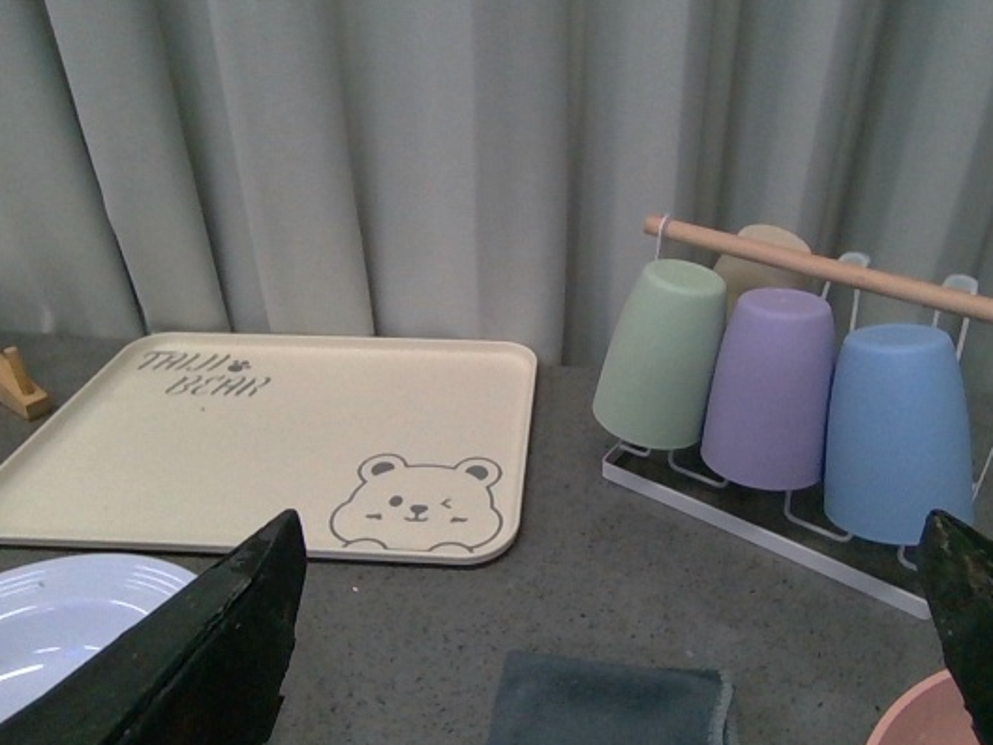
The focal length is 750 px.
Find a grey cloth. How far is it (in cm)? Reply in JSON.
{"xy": [582, 732], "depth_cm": 36.5}
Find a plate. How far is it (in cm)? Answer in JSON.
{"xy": [19, 629], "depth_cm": 40.6}
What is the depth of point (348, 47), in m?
0.578
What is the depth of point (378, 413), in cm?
61.3
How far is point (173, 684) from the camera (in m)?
0.069
